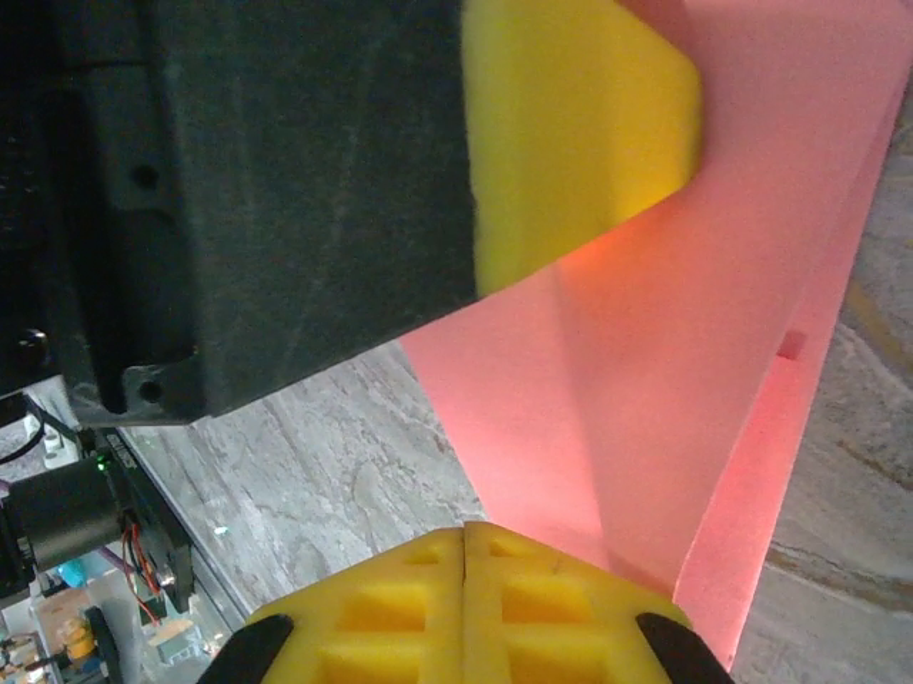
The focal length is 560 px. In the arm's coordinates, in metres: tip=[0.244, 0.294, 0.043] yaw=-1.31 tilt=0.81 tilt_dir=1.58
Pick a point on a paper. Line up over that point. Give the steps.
Paper: pixel (671, 356)
Going straight down, the gripper lands at: (563, 490)
Offset right in the image ≈ 0.021 m
Offset up in the image ≈ 0.033 m
Image right, in the arm's axes = (cos(yaw), sin(yaw)) = (cos(-1.31), sin(-1.31)) = (0.258, -0.966)
Image up, in the arm's axes = (-sin(yaw), cos(yaw)) = (0.966, 0.258)
Move = offset right × image right + offset up × image up = 0.021 × (0.258, -0.966) + 0.033 × (0.966, 0.258) = (0.037, -0.012) m
Target = tip + move = (0.244, 0.294) + (0.037, -0.012) = (0.281, 0.282) m
Length of the move = √(0.037² + (-0.012)²) = 0.039 m
Lined up before the move (within 0.02 m)? 0.039 ≥ 0.02, so no
